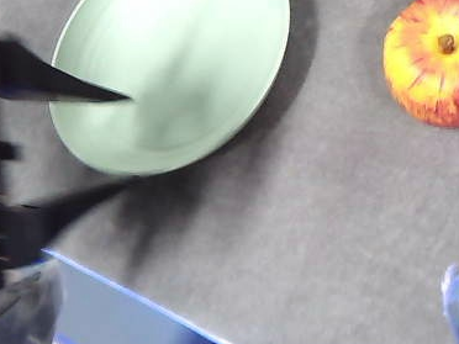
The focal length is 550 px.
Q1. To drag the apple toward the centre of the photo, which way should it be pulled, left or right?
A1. Left.

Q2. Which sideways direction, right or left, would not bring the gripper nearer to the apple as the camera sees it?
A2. Left.

